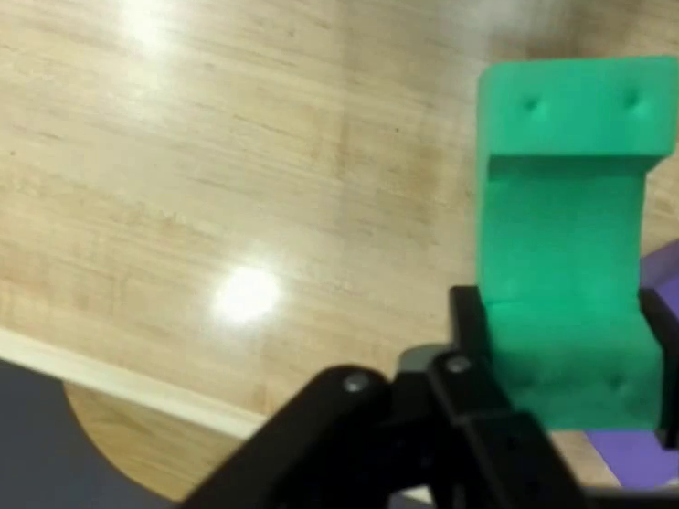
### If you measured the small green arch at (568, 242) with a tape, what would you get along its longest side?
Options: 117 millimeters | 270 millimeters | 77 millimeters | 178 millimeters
77 millimeters

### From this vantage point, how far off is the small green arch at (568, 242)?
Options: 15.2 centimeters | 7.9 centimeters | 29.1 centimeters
15.2 centimeters

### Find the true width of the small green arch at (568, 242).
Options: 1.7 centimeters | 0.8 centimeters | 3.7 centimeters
3.7 centimeters

